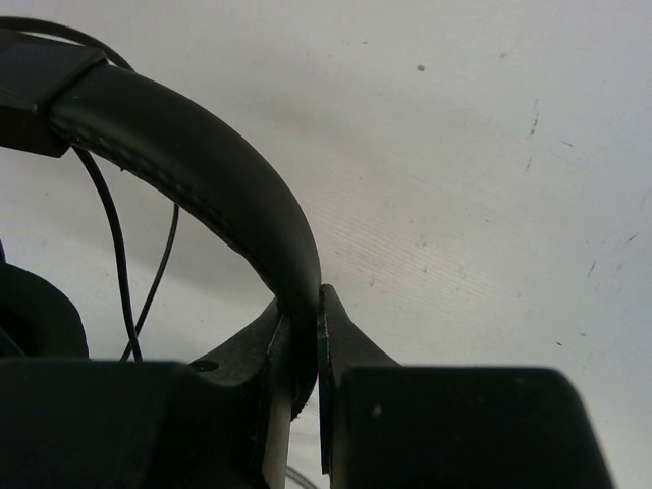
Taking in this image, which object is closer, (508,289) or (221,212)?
(221,212)

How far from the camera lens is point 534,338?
0.34 m

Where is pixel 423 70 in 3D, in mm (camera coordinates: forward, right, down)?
(356, 87, -161)

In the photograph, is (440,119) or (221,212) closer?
(221,212)

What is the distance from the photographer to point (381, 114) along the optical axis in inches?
13.98

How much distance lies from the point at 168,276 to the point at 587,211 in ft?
1.22

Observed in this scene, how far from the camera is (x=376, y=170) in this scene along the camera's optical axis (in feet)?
1.16

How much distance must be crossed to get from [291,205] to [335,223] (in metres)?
0.24

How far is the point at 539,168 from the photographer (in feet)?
1.13

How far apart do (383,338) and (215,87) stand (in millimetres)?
272

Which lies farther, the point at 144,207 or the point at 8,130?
the point at 144,207

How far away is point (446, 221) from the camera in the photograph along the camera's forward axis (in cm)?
34.6

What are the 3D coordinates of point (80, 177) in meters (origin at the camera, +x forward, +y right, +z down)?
(0.364, -0.226, -0.067)

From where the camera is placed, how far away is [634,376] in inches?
12.98

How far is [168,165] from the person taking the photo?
0.277 feet

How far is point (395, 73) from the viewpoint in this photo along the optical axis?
35.7cm

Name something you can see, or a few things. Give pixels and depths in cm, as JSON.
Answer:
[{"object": "headband", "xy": [194, 153], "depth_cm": 8.9}]

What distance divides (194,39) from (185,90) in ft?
0.16
